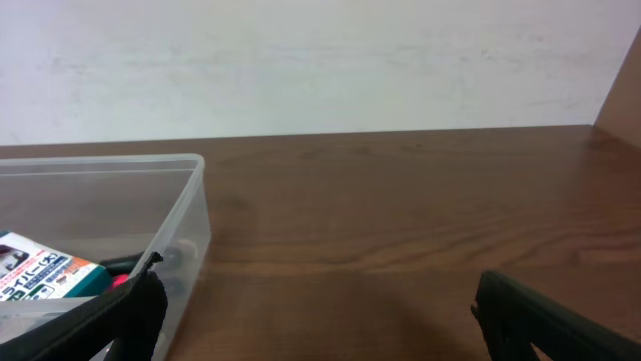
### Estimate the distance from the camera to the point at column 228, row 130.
Approximately 60.9 centimeters.

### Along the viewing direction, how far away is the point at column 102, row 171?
Approximately 33.4 centimeters.

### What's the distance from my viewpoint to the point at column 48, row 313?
Approximately 17.7 centimeters.

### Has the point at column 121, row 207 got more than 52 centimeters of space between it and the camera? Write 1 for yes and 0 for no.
0

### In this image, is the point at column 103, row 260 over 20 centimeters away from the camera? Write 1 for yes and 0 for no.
1

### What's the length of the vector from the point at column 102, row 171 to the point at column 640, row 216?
Approximately 61.2 centimeters.

